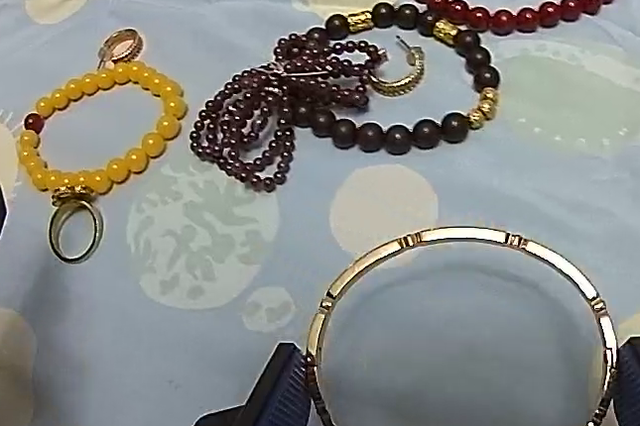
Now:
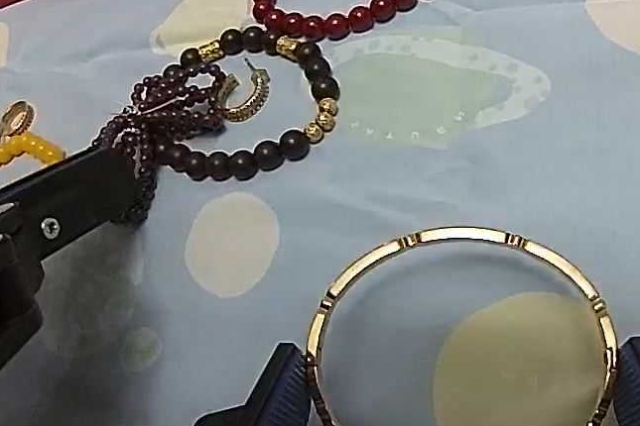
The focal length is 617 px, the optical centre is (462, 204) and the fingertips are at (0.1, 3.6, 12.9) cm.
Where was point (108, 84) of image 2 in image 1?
[240, 31]
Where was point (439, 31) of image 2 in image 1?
[602, 47]
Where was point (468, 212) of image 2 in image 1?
[624, 222]
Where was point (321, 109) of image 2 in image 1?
[483, 97]
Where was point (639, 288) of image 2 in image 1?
out of view
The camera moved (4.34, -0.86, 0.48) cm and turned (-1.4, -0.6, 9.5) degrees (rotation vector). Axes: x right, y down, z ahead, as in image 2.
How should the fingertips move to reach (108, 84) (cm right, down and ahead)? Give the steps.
Match in image 1: (240, 31)
Lens distortion: too large to triangulate
Depth ≈ 19.5 cm
Right of the camera ≈ -12.9 cm
Down from the camera ≈ -4.4 cm
Offset = (right, down, depth) - fingertips = (-12.9, -4.4, 19.5) - (0.1, 3.6, 12.9) = (-13.0, -8.0, 6.6) cm
Between the fingers? no
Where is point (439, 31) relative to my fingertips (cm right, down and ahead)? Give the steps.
Match in image 1: (602, 47)
Lens distortion: small
Corrected for the turn = (602, 47) rotated by (1.4, 0.6, -9.5) degrees = (580, 9)
Parallax in x = 580 - 439 = 141 px
Pixels from centre = 580 - 462 = 118 px
Depth = (focal length * move right - pixels from centre * move ahead) / parallax = (617 * 4.34 - 118 * 0.48) / 141 = (2677.78 - 56.64) / 141 = 2621.14 / 141 = 18.6 cm
Right of the camera ≈ -0.7 cm
Down from the camera ≈ -5.4 cm
Offset = (right, down, depth) - fingertips = (-0.7, -5.4, 18.6) - (0.1, 3.6, 12.9) = (-0.8, -9.0, 5.7) cm
Between the fingers? no
